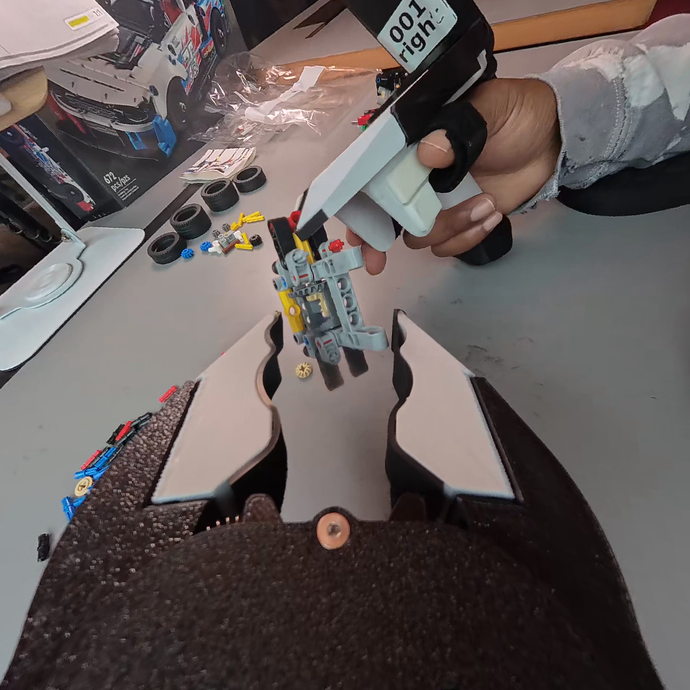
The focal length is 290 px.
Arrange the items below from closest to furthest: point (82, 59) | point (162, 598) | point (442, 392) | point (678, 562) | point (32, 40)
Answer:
point (162, 598) → point (442, 392) → point (678, 562) → point (32, 40) → point (82, 59)

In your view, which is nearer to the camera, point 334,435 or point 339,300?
point 339,300

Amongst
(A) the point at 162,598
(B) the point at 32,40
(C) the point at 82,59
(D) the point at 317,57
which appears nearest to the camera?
(A) the point at 162,598

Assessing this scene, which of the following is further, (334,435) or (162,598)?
(334,435)

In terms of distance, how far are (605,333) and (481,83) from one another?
0.167 meters

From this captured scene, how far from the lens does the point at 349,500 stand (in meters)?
0.167

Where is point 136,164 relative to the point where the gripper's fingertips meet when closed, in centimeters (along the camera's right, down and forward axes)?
(-32.7, -27.0, 30.2)

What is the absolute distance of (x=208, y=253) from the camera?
0.338m

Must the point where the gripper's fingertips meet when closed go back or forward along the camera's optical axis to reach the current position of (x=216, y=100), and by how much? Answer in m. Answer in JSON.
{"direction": "forward", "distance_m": 0.331}

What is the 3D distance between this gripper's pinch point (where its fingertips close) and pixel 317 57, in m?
0.661

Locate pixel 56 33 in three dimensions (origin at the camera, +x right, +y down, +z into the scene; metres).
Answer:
(-0.296, -0.320, 0.298)

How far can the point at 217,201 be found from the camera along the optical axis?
37.2cm

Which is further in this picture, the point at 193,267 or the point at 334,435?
the point at 193,267

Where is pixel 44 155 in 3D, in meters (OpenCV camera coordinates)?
(-0.402, -0.253, 0.386)

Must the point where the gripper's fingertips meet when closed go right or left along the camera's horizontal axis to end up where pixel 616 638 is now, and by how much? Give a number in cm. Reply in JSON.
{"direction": "right", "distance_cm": 4.1}

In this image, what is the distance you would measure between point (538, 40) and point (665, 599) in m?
0.651

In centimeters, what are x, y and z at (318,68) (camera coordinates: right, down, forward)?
(-4.9, -51.1, 53.4)

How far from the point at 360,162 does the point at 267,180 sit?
33.2 centimetres

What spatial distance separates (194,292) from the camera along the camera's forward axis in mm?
305

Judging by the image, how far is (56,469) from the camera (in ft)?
0.737

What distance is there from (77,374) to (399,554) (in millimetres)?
350

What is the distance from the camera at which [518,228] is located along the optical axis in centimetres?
24.9

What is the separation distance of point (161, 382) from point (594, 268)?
1.155 ft

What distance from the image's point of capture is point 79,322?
32.3 cm

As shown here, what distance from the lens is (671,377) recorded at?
6.39 inches

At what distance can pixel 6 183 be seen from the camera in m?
1.700
